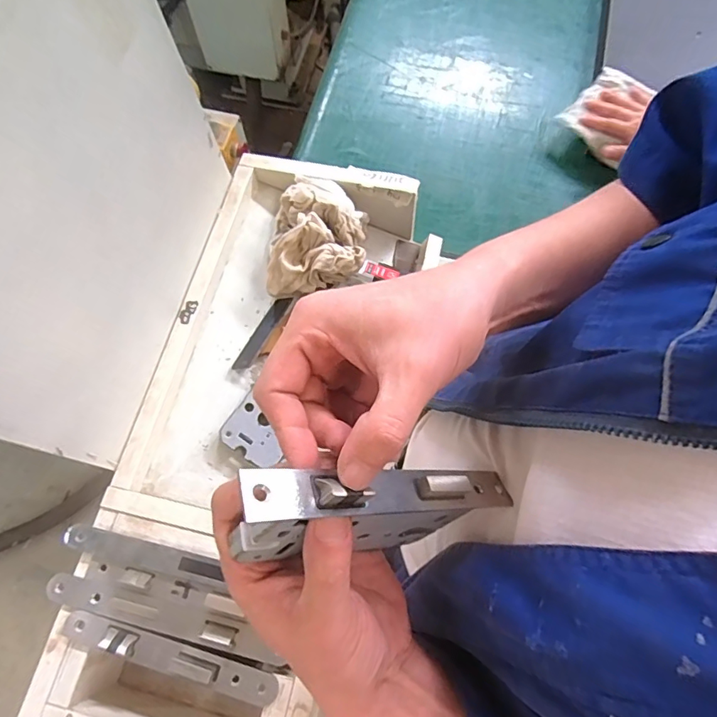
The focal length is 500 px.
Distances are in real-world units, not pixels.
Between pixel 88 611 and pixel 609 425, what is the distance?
412 mm

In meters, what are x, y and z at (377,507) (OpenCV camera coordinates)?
(0.009, 0.069, 0.229)

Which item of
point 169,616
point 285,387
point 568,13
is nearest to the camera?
point 285,387

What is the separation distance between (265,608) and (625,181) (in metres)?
0.326

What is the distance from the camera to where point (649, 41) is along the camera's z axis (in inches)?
38.74

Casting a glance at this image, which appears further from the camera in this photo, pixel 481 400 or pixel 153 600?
pixel 153 600

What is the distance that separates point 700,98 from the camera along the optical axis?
27.9 centimetres

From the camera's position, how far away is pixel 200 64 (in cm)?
195.6

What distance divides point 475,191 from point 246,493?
0.792 meters

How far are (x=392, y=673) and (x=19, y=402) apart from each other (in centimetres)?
28.3

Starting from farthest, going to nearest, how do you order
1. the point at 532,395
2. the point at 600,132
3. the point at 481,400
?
1. the point at 600,132
2. the point at 481,400
3. the point at 532,395

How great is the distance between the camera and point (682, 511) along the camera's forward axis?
0.194m

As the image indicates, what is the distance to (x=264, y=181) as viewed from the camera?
573mm

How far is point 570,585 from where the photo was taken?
0.200 m

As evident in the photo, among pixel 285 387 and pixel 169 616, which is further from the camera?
pixel 169 616

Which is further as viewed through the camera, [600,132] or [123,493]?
[600,132]

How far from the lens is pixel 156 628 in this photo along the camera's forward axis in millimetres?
393

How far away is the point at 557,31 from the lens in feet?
3.350

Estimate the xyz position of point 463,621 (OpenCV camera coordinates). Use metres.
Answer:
(0.059, 0.149, 0.280)

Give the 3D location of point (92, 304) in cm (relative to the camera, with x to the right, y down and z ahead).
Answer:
(-20.0, -4.1, 37.3)

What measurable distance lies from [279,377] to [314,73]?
226.6cm

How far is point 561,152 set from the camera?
0.881 m

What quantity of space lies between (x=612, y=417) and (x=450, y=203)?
2.338 feet
